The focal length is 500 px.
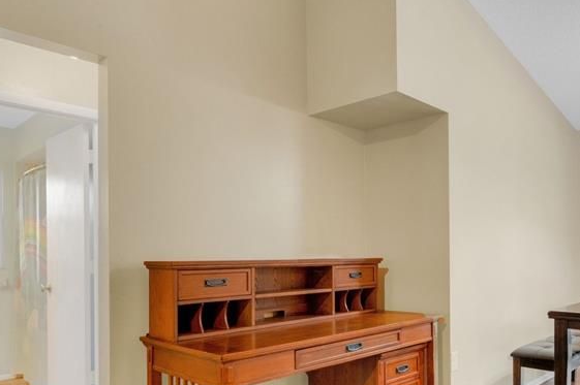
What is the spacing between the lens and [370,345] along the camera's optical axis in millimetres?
2644

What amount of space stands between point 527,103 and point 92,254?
3.64 meters

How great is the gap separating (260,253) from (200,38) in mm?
1277

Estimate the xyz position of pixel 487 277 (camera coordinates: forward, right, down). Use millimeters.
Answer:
(3493, 1479, 630)

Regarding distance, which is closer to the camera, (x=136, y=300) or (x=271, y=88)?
(x=136, y=300)

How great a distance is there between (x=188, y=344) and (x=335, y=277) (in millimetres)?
1072

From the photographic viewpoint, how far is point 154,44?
2860 mm

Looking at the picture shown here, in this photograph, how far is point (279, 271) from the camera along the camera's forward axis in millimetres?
3103

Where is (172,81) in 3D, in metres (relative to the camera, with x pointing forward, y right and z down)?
(2.89, -0.60, -0.58)

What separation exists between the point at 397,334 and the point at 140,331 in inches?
54.9

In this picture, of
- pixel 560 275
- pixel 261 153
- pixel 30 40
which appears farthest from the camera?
pixel 560 275

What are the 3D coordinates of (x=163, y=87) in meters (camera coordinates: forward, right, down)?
(2.85, -0.63, -0.54)

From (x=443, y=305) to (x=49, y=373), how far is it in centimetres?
306

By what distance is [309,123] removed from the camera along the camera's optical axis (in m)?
3.53

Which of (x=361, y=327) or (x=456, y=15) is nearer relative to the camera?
(x=361, y=327)

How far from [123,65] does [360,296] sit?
195 centimetres

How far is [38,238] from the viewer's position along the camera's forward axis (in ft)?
15.9

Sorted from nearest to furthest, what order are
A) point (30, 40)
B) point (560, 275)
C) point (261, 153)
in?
point (30, 40), point (261, 153), point (560, 275)

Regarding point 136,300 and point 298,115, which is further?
point 298,115

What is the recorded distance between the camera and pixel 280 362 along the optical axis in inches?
89.4

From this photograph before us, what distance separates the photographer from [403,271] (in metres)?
3.40

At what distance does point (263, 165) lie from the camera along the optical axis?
323 centimetres

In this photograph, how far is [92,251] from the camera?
3633 mm
